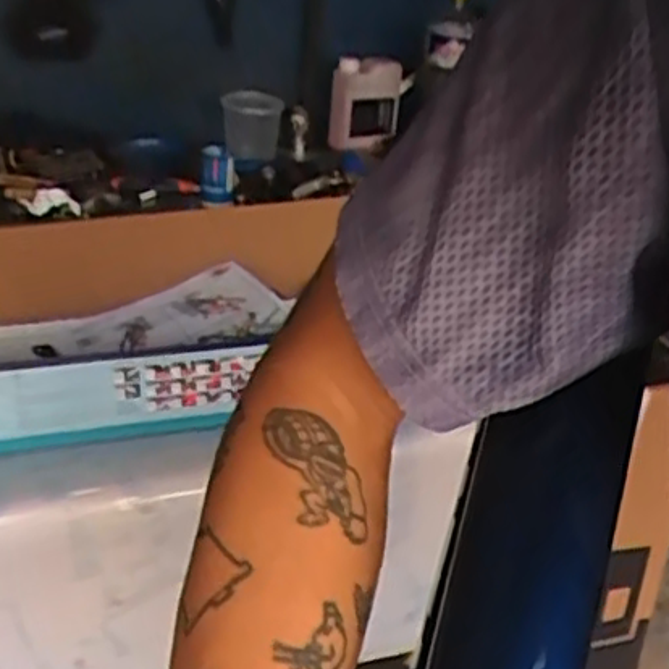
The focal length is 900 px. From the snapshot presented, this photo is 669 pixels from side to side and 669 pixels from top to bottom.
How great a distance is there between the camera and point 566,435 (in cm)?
35.2

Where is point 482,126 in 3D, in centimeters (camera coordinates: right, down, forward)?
(4.7, -6.7, 29.0)

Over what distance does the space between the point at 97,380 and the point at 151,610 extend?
1.064 ft

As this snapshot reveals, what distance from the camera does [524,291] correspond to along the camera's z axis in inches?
12.02

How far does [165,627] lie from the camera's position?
120.4cm

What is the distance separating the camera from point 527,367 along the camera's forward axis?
314 mm

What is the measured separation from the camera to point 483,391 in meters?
0.322

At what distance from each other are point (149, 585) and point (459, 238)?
0.977 metres

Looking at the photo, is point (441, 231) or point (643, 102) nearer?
point (643, 102)

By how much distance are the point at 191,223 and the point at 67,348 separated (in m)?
0.255

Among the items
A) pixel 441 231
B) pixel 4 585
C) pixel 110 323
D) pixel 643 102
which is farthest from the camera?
pixel 110 323

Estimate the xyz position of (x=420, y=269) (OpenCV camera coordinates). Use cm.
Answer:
(3.0, -2.3, 31.7)

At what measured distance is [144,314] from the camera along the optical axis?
128.8 cm

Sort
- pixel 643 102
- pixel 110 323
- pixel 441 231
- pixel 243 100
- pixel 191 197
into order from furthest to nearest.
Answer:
pixel 243 100, pixel 191 197, pixel 110 323, pixel 441 231, pixel 643 102

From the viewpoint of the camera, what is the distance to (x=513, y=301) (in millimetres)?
308

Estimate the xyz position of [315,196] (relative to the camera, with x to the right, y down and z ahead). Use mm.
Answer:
(-30, -223, 1454)

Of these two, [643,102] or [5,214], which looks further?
[5,214]

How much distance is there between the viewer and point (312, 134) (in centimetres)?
191.3

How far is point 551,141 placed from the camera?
276 mm

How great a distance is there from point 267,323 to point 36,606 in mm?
466

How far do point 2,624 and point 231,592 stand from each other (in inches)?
34.29

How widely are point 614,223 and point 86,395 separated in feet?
2.941

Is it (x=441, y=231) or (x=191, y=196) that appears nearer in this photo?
(x=441, y=231)
